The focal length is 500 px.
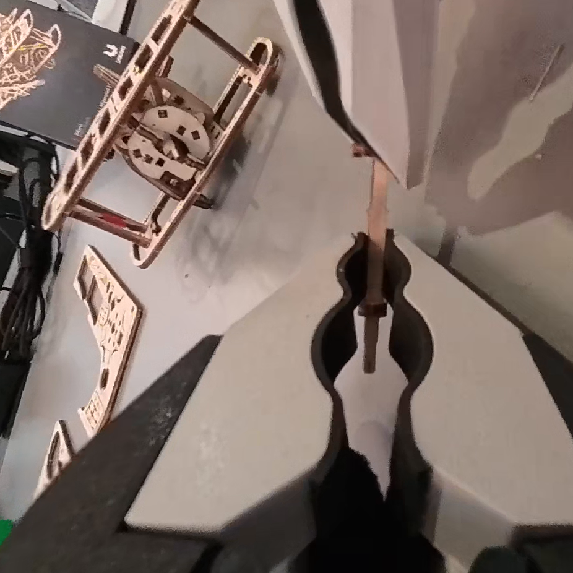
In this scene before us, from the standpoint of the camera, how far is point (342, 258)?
0.118 m

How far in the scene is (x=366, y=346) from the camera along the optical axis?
0.136m

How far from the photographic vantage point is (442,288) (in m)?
0.104

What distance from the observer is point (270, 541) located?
0.068m

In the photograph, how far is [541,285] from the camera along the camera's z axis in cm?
10.8

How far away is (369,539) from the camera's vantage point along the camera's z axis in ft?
0.437

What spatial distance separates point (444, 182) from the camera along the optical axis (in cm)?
13.9

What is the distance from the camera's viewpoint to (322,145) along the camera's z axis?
0.197 m

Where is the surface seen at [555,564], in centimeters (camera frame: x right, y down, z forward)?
(3.3, 3.3, 5.4)

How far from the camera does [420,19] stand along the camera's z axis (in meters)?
0.090
